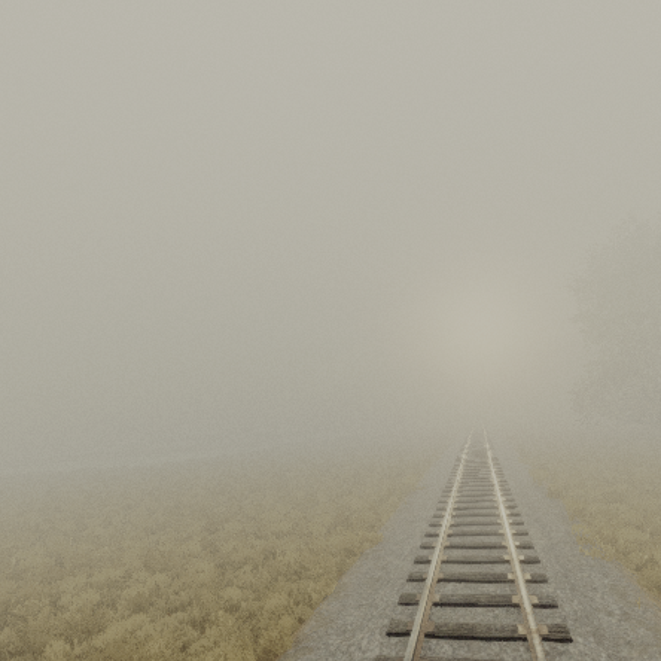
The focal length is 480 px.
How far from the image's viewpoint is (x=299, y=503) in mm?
19824

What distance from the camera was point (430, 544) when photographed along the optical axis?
35.4 feet

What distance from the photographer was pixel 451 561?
370 inches

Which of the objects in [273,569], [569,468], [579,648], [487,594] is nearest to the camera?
[579,648]

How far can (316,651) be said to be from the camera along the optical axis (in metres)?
6.64

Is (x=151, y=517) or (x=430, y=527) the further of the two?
(x=151, y=517)

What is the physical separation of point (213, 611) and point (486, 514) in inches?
318

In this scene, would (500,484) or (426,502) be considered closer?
(426,502)

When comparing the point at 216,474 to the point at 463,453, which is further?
the point at 216,474

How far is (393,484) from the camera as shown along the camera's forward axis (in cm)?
2172

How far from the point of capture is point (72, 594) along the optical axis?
426 inches

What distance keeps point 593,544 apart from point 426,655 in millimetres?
6574

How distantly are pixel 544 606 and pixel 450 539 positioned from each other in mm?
4367

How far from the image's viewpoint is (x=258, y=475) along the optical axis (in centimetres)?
3041

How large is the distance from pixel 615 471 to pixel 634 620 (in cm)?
1703

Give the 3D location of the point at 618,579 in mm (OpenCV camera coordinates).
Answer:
(5339, 4650, 8237)

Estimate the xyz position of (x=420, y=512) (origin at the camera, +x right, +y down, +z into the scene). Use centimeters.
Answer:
(300, 607, 1513)

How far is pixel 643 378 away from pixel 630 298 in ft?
24.6

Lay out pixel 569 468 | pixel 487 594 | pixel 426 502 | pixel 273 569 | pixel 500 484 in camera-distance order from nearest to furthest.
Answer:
pixel 487 594 → pixel 273 569 → pixel 426 502 → pixel 500 484 → pixel 569 468
